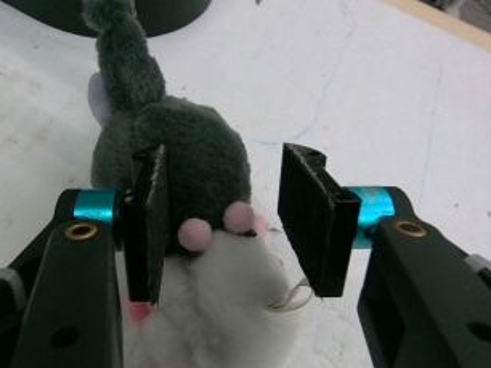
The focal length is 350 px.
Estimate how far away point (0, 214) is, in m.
0.147
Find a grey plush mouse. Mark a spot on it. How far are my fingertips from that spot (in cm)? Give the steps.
Where the fingertips would meet: at (224, 212), depth ≈ 11.2 cm
Grey plush mouse: at (146, 118), depth ≈ 11.1 cm
Forward = object depth - fingertip depth = 11.1 - 11.2 = -0.1 cm
Right of the fingertips ≈ -2.5 cm
Down from the fingertips ≈ -3.0 cm
Total distance = sqrt(forward^2 + right^2 + down^2) = sqrt((-0.1)^2 + (-2.5)^2 + (-3.0)^2) = 3.9 cm
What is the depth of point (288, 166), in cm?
11.4
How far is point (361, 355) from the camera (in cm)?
14.6
